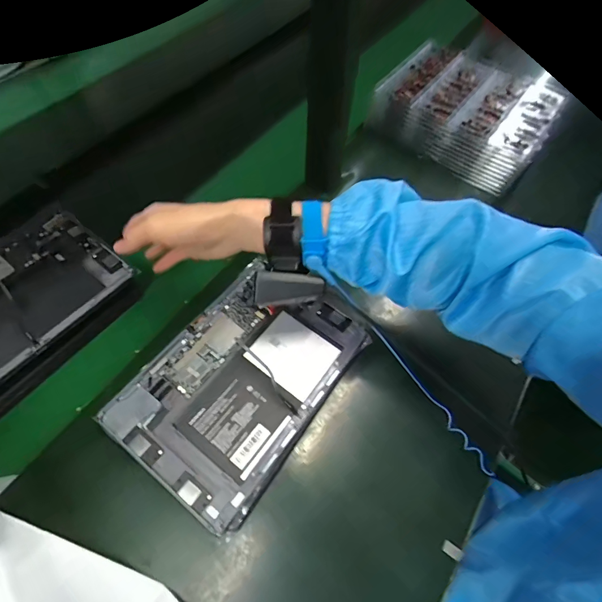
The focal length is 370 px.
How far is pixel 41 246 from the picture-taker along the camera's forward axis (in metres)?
0.456

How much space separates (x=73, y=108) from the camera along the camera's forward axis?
80.2 centimetres

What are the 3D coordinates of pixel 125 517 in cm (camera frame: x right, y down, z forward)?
(-18.1, 22.4, 37.9)

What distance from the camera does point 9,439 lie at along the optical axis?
1.277ft

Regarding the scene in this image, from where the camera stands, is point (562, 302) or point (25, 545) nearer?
point (562, 302)

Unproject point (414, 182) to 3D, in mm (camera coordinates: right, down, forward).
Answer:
(201, -210, 652)

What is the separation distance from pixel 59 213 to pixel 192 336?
260mm

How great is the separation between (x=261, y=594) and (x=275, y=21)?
938mm

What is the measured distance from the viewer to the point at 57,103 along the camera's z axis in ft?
2.562

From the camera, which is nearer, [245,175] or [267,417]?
[267,417]

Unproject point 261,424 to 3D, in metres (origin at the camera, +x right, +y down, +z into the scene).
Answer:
(-0.040, 0.125, 0.370)

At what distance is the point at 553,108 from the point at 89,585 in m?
0.734

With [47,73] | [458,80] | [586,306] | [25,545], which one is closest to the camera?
[586,306]

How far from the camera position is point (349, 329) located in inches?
16.95

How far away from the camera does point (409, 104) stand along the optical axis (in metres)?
0.559

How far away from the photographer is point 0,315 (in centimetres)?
40.7

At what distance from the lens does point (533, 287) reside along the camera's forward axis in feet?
0.927

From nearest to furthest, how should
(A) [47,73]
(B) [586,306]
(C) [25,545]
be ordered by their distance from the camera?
1. (B) [586,306]
2. (C) [25,545]
3. (A) [47,73]

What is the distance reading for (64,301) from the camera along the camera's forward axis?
41.9cm

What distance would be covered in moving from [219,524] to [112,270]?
301 mm

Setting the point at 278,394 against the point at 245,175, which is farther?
the point at 245,175

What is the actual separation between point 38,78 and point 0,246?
1.737ft

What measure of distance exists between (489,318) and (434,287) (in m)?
0.056
